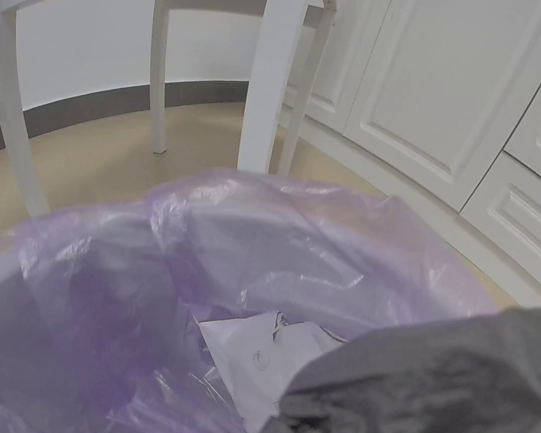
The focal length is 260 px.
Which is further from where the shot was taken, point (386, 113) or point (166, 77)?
point (166, 77)

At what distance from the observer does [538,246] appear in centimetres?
37.8

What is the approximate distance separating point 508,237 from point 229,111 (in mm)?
1007

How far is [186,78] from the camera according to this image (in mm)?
987

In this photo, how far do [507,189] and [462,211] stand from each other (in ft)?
0.392

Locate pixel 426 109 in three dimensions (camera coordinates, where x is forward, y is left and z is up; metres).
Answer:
(0.547, -0.348, 0.269)

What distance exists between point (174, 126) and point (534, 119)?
94.4cm

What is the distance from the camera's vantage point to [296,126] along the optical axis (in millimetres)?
577

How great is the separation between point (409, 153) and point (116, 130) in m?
0.848

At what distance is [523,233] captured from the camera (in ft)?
1.330

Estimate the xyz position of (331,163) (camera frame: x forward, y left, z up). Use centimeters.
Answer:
(79.1, -17.9, 16.3)

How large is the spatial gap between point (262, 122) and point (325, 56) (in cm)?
68.3

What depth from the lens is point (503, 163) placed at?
423 mm

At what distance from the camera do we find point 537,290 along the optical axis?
15.16 inches

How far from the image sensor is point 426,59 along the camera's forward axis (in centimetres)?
51.4

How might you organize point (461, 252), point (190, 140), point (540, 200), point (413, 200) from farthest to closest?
point (190, 140), point (413, 200), point (461, 252), point (540, 200)

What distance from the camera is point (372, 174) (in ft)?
2.374

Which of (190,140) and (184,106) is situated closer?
(190,140)

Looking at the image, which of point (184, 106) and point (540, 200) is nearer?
point (540, 200)

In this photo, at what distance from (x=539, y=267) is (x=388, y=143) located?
47.9 centimetres

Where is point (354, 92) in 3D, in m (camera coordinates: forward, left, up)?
(0.694, -0.218, 0.353)

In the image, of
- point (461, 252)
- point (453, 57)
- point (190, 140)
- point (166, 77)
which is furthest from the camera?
point (166, 77)

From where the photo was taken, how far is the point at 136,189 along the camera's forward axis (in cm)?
53.9
